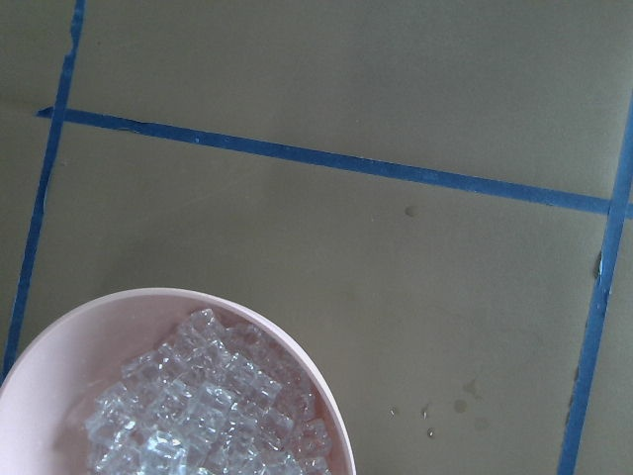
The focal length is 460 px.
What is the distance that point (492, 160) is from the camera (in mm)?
306

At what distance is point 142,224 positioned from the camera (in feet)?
1.112

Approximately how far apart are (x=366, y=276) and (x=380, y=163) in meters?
0.079

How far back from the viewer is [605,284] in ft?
0.968

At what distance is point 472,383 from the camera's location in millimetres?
305

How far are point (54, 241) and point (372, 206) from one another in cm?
24.2

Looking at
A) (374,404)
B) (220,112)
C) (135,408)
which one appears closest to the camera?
(135,408)

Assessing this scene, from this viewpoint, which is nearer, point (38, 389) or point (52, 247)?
point (38, 389)

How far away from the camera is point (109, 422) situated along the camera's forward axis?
28.6 cm

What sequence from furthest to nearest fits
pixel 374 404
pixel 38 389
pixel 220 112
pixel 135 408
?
pixel 220 112 > pixel 374 404 > pixel 135 408 > pixel 38 389

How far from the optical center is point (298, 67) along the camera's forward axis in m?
0.326

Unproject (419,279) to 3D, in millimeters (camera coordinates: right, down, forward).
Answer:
(69, 30, 311)

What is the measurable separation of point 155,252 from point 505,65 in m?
0.278

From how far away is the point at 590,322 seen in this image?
0.970ft

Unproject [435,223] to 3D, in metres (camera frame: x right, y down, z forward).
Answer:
(0.080, -0.009, 0.310)

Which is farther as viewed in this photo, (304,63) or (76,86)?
(76,86)

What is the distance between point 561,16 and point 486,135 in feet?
0.302

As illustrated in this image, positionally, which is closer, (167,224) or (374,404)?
(374,404)

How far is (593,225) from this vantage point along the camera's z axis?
0.974ft

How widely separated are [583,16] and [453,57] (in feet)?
0.285

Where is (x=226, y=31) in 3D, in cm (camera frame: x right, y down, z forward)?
(-6.6, -14.9, 33.3)

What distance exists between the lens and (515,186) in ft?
0.997

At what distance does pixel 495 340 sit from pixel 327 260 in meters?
0.123
